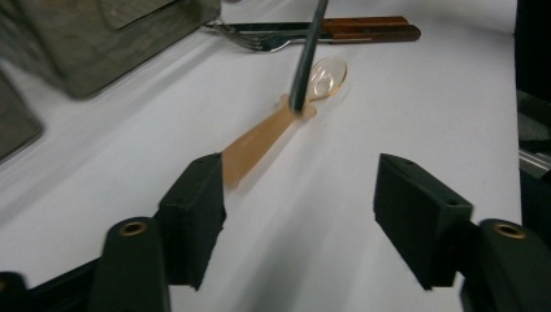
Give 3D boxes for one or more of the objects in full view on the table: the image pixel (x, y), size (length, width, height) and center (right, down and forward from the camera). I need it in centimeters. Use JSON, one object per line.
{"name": "tan plastic spoon", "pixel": [328, 76], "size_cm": [14.9, 2.5, 1.5], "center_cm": [1.5, -3.4, 18.9]}

